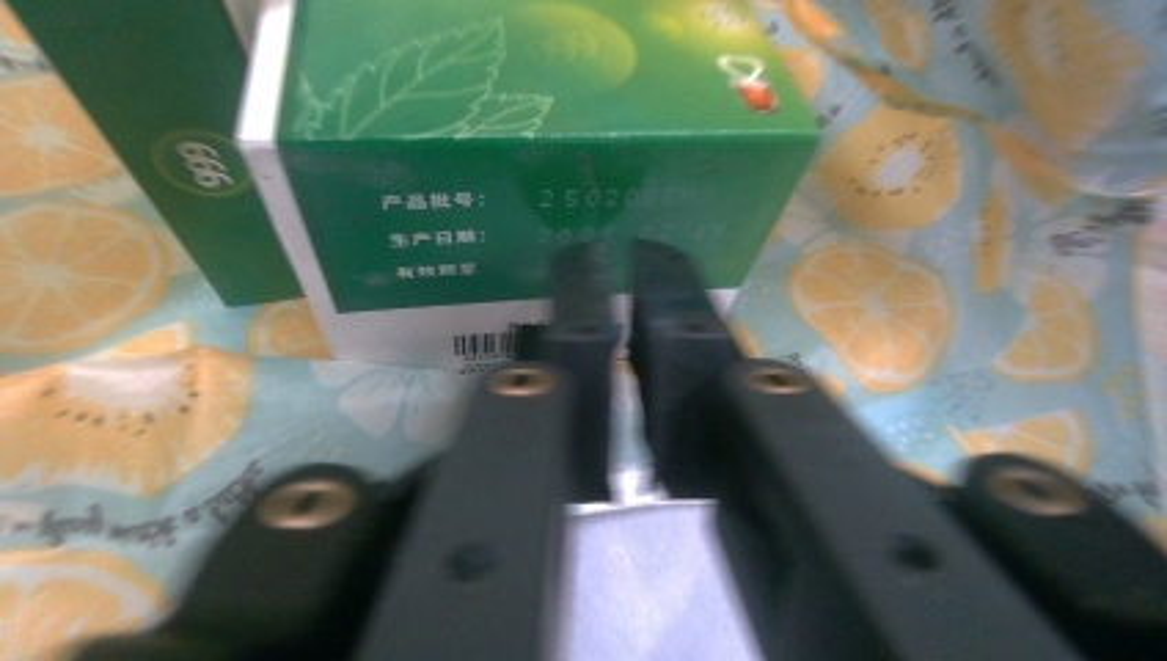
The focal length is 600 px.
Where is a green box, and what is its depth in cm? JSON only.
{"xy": [472, 133], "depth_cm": 9.6}
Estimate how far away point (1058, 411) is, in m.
0.17
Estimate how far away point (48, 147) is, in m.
0.16
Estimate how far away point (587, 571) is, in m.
0.13
